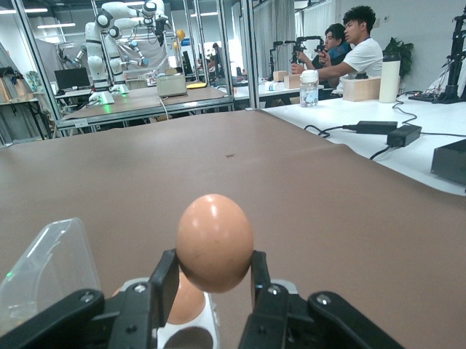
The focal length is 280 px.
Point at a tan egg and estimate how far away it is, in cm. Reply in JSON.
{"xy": [214, 239], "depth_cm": 14.7}
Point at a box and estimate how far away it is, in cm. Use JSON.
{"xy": [365, 89], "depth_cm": 141.7}
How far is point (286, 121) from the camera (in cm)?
113.3
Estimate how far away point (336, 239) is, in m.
0.395
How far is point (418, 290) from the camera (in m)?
0.298
